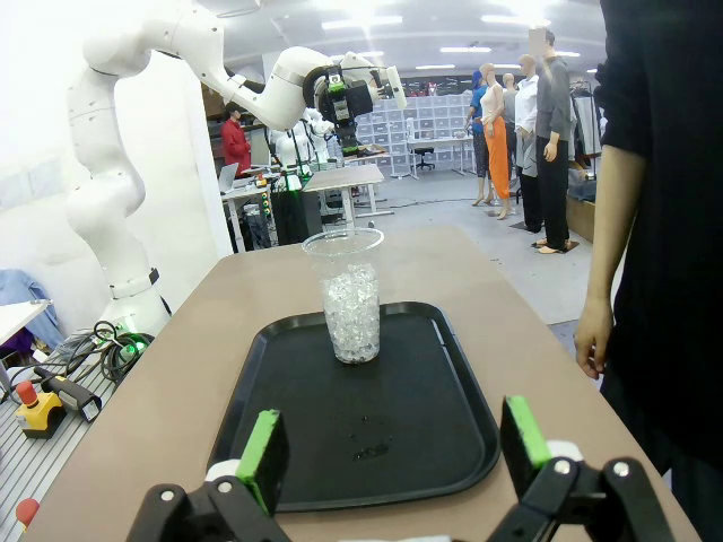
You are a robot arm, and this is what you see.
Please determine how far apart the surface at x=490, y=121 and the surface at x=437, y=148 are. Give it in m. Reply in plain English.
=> Close to 1.58 m.
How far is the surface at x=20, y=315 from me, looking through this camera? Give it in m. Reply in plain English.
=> Looks like 0.91 m.
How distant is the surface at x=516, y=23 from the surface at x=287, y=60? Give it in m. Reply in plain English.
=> Estimated: 5.47 m.
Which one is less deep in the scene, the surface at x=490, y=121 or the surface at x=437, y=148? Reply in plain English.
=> That's the surface at x=490, y=121.
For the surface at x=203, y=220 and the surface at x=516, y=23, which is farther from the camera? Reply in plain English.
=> The surface at x=516, y=23 is deeper.
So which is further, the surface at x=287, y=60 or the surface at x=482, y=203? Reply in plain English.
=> The farther one is the surface at x=482, y=203.
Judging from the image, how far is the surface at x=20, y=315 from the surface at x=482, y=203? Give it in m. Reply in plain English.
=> roughly 4.90 m
